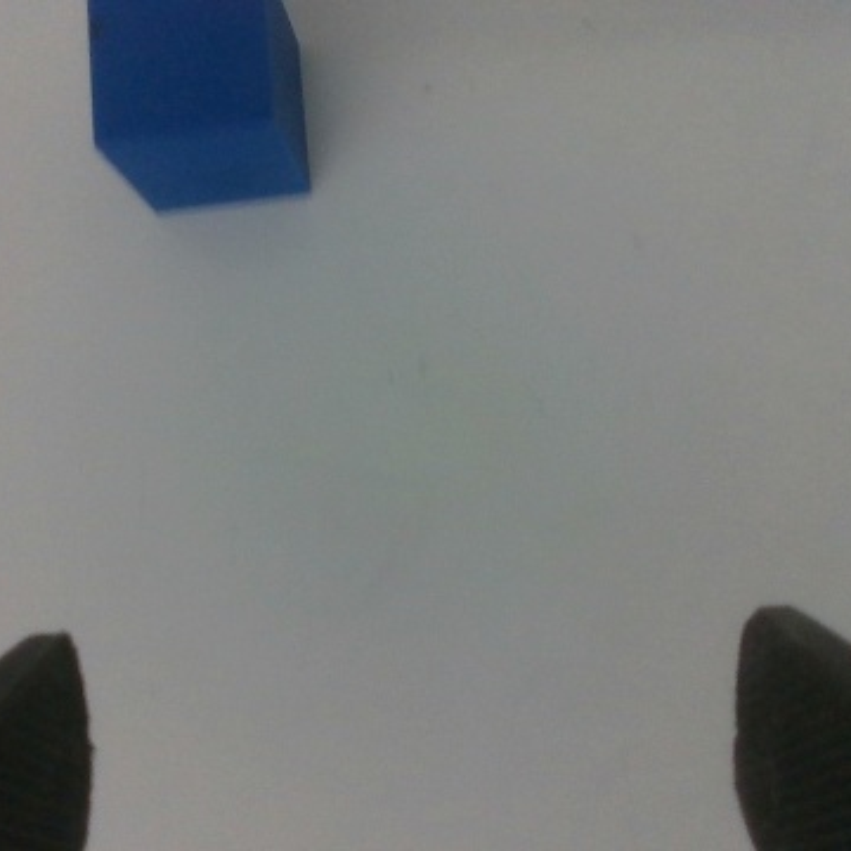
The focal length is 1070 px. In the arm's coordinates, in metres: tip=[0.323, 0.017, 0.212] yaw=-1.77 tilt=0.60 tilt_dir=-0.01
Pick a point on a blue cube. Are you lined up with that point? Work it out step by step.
Blue cube: at (190, 57)
Where the gripper would land if lowered straight down: (506, 663)
Gap right in the picture ≈ -0.072 m
Gap up in the picture ≈ 0.166 m
Picture right, in the arm's axes = (cos(yaw), sin(yaw)) = (cos(-1.77), sin(-1.77)) = (-0.198, -0.980)
Picture up, in the arm's axes = (-sin(yaw), cos(yaw)) = (0.980, -0.198)
Move = gap right × picture right + gap up × picture up = -0.072 × (-0.198, -0.980) + 0.166 × (0.980, -0.198) = (0.177, 0.038) m
New position = tip + move = (0.323, 0.017) + (0.177, 0.038) = (0.500, 0.055) m
Length of the move = √(0.177² + 0.038²) = 0.181 m
Lined up (within 0.02 m)? 0.181 ≥ 0.02, so no
